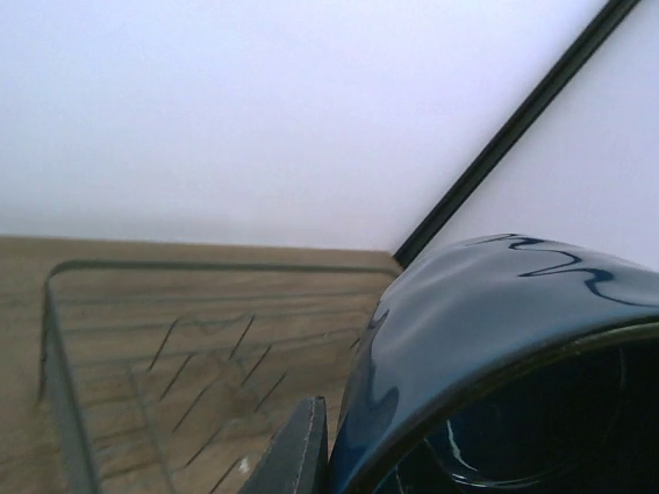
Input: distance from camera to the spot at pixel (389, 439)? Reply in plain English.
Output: The spot at pixel (389, 439) appears at a camera distance of 6.2 cm.
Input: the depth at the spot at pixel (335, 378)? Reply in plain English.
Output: The estimated depth of the spot at pixel (335, 378) from the camera is 54.6 cm.
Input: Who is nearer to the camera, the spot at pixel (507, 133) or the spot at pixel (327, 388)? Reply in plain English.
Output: Between the spot at pixel (507, 133) and the spot at pixel (327, 388), the one more in the foreground is the spot at pixel (327, 388).
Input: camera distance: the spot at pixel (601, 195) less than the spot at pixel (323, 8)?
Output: no
